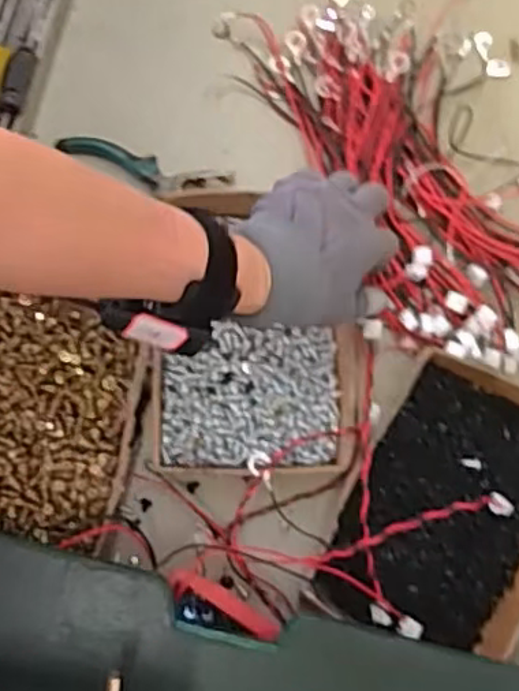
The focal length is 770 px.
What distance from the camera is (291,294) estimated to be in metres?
0.48

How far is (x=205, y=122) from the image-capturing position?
675mm

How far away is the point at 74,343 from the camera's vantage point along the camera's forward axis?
23.48 inches

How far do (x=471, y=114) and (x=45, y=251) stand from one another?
0.44 metres

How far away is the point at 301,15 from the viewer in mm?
677

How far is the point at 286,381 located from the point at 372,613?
0.590 feet

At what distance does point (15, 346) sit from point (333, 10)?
392mm

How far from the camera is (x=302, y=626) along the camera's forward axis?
0.53 metres

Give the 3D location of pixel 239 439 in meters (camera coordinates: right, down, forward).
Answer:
(-0.017, 0.071, 0.601)

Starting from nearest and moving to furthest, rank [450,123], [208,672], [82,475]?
[208,672]
[82,475]
[450,123]

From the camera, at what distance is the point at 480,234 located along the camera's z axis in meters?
0.64

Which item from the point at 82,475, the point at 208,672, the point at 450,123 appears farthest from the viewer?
the point at 450,123

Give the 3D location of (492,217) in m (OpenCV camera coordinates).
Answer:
(0.191, -0.107, 0.648)

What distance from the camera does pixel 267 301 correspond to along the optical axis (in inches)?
18.23

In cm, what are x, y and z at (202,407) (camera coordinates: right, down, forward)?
(-4.6, 4.8, 60.5)

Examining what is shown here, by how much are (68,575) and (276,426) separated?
189 mm

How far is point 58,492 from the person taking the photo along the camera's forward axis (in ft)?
1.86

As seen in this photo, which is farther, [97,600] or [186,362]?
[186,362]

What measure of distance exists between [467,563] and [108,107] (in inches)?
18.81

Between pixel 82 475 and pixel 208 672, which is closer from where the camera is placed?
pixel 208 672

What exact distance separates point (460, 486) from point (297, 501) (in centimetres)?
12.6

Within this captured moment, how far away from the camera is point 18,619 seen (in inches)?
19.87

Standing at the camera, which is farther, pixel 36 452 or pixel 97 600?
pixel 36 452
